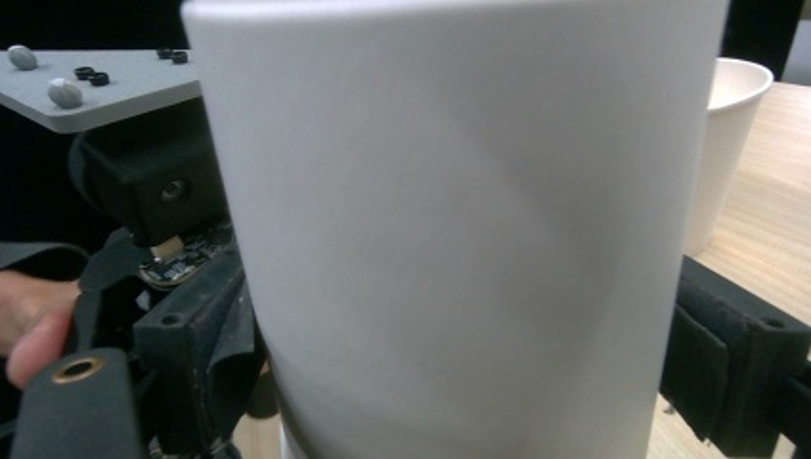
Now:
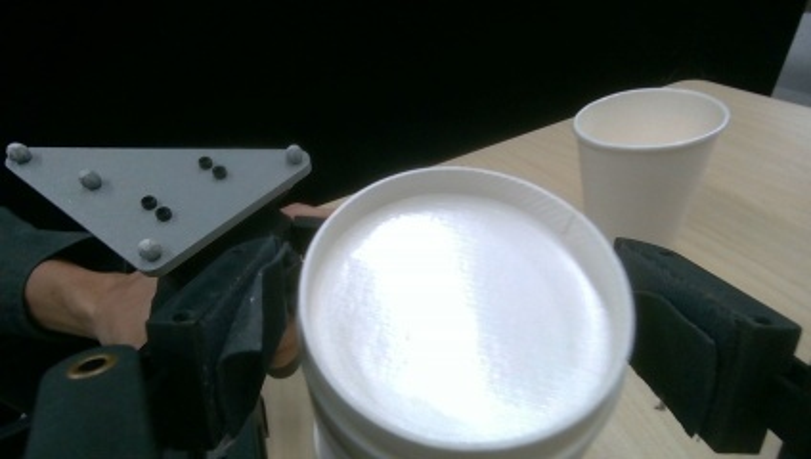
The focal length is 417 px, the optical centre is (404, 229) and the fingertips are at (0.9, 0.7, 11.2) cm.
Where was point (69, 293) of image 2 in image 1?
[18, 302]
